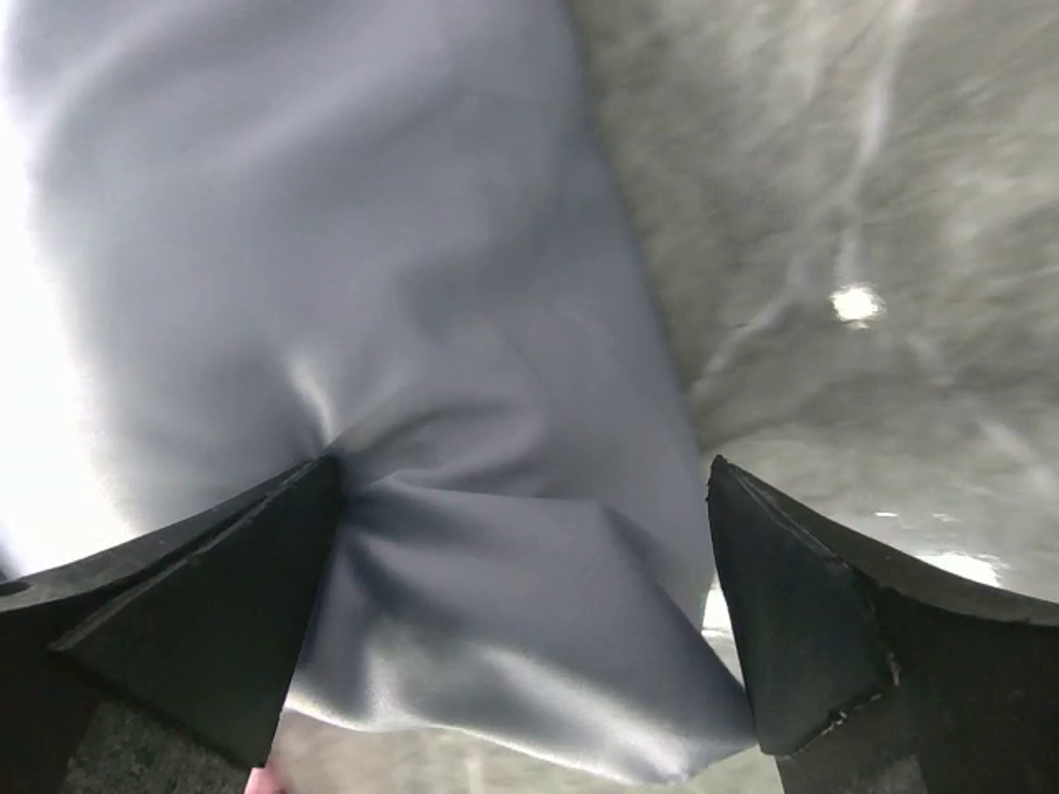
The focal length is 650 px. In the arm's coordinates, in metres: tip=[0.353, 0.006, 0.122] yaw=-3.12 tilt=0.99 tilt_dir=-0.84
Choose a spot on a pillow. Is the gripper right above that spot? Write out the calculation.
Pillow: at (310, 227)
Where the gripper would land: (756, 404)
Error right in the image ≈ -0.062 m
Error up in the image ≈ 0.057 m
Image right, in the arm's axes = (cos(yaw), sin(yaw)) = (cos(-3.12), sin(-3.12)) = (-1.000, -0.022)
Image up, in the arm's axes = (-sin(yaw), cos(yaw)) = (0.022, -1.000)
Move = error right · image right + error up · image up = -0.062 · (-1.000, -0.022) + 0.057 · (0.022, -1.000) = (0.063, -0.056) m
Goal = tip + move = (0.353, 0.006) + (0.063, -0.056) = (0.416, -0.050) m
Distance to move = √(0.063² + (-0.056)²) = 0.084 m
Lined up (within 0.02 m)? 0.084 ≥ 0.02, so no
